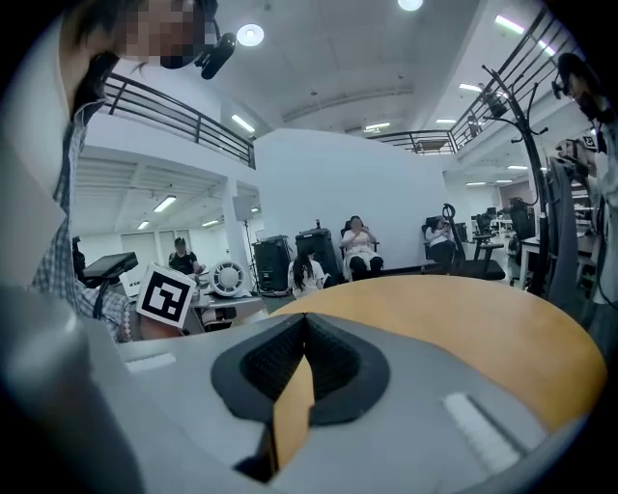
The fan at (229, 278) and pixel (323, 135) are 9.4 ft apart.
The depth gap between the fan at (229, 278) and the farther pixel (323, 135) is 6.7 ft.
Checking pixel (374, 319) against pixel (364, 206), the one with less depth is pixel (374, 319).
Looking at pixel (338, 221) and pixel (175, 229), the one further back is pixel (175, 229).
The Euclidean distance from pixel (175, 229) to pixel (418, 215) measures 22.1 ft.
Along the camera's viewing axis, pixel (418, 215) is 6.7 ft out.
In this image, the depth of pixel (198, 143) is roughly 5.5 ft.
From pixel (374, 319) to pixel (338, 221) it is 6.9 ft.
